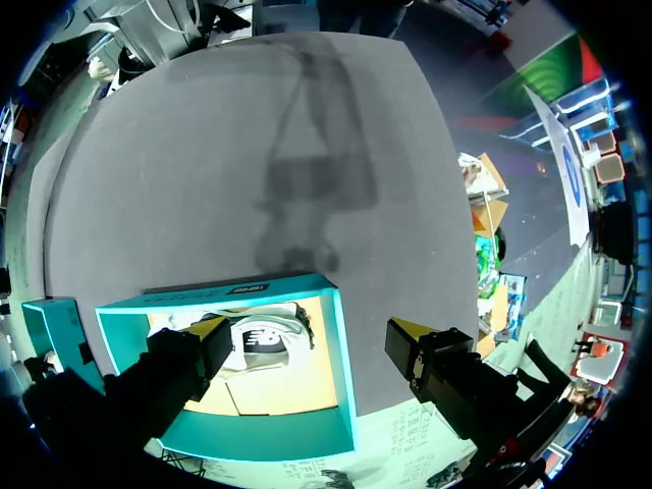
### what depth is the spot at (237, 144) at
~0.352m

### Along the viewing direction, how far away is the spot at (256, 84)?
~0.357m

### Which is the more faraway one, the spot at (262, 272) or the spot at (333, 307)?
the spot at (262, 272)

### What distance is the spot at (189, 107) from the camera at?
~0.339m

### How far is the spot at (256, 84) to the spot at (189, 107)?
~0.155m

